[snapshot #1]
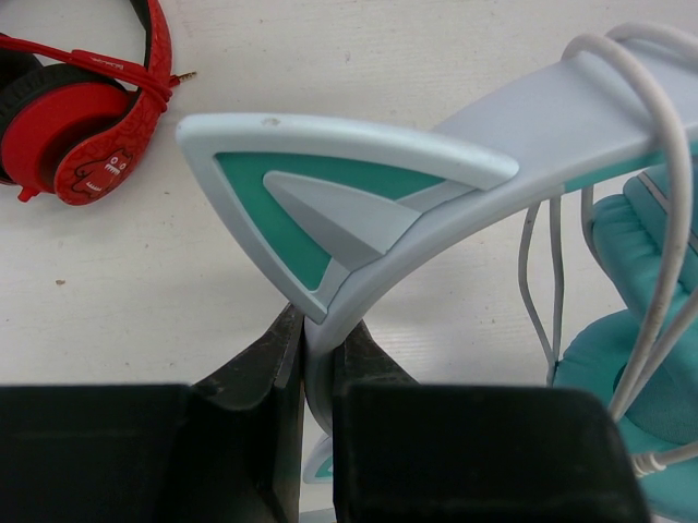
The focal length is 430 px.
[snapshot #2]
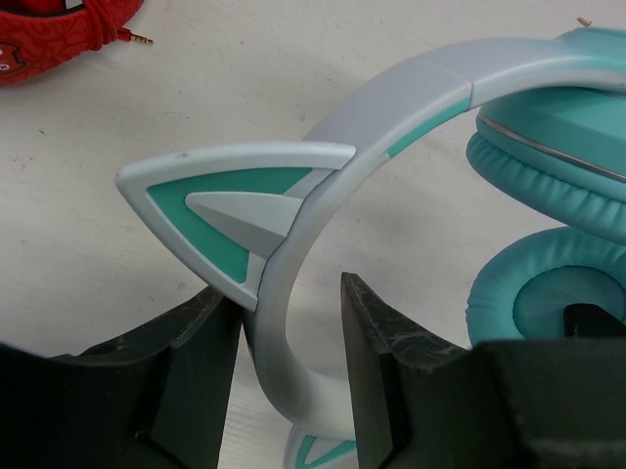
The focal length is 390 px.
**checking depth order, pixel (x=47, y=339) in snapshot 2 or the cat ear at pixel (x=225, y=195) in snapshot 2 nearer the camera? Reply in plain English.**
The nearer one is the cat ear at pixel (x=225, y=195) in snapshot 2.

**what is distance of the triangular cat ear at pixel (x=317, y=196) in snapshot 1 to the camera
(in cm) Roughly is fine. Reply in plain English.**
About 7 cm from the camera.

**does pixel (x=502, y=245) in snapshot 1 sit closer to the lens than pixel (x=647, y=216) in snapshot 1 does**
nope

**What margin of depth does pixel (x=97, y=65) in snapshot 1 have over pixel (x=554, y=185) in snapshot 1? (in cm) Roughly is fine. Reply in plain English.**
The gap is 19 cm.

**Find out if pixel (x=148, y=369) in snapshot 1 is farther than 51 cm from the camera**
nope

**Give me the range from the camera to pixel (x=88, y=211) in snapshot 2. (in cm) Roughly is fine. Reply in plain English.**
Maybe 24 cm.

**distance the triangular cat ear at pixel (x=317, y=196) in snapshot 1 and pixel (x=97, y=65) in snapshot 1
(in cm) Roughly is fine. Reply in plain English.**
I get 25 cm.

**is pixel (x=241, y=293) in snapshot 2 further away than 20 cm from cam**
nope

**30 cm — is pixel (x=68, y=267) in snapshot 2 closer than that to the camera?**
yep

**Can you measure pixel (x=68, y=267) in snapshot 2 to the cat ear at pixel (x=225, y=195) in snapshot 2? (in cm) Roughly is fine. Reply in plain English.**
Looks like 19 cm.

